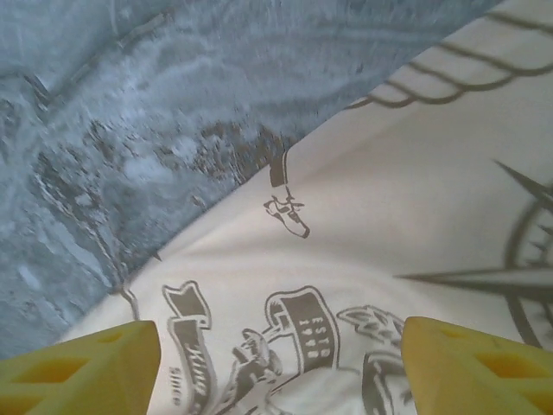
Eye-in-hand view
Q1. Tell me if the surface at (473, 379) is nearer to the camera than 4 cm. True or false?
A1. False

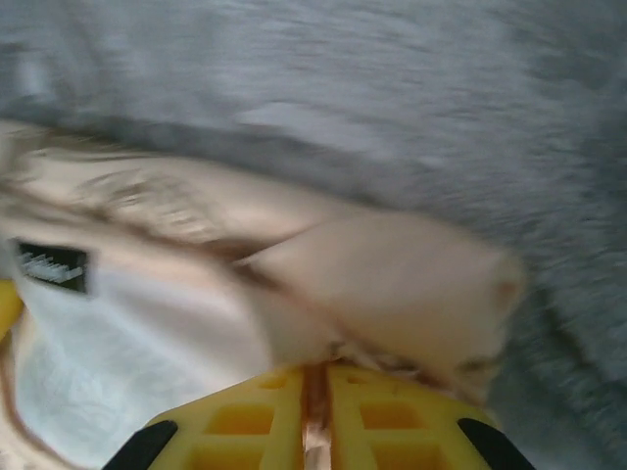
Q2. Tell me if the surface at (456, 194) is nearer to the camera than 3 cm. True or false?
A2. False

